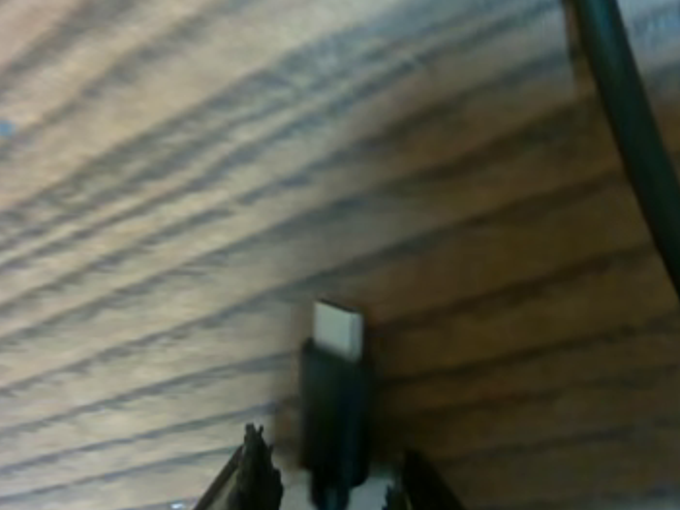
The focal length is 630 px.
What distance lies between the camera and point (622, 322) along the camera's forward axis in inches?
3.29

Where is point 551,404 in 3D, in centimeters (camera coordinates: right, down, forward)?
(3.0, 2.1, 8.9)

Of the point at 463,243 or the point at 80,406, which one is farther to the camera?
the point at 80,406

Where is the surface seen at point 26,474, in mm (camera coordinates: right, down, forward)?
(-63, 44, 128)

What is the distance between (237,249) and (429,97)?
0.038m

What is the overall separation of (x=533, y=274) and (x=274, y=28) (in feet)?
0.168

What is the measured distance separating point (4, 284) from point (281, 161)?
0.063 meters

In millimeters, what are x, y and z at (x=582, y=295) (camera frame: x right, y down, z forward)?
(33, 5, 85)

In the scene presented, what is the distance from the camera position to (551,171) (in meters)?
0.083

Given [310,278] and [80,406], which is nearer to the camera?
[310,278]

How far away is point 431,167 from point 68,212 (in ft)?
0.212

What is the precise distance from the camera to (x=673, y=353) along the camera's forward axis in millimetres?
82

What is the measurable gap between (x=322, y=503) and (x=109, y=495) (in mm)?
46

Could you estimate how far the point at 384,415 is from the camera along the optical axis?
98 mm

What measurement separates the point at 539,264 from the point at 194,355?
5.9cm

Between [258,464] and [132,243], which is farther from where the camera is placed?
[132,243]

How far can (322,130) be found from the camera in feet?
0.302

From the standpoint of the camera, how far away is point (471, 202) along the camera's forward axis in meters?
0.087

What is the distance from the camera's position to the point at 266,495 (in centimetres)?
7.6

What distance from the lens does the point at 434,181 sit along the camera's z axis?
0.289 feet

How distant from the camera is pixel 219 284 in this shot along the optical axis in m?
0.103
